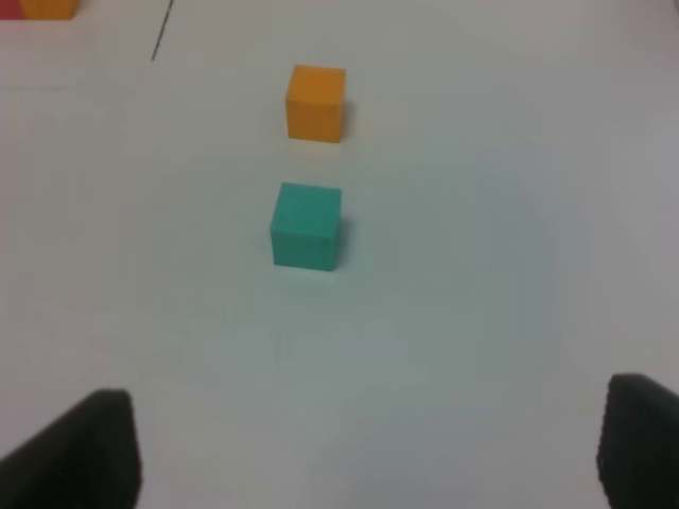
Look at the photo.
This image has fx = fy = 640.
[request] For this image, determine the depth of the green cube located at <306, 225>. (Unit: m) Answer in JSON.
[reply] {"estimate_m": 0.403}
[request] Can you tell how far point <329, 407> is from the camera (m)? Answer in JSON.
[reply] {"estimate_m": 0.369}
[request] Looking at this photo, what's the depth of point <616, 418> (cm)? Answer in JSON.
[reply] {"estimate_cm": 11.7}
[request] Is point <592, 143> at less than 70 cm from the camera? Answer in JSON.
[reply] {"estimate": true}
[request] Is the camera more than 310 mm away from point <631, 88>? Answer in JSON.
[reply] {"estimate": true}
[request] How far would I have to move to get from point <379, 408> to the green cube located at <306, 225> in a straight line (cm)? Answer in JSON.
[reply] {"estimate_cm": 12.0}
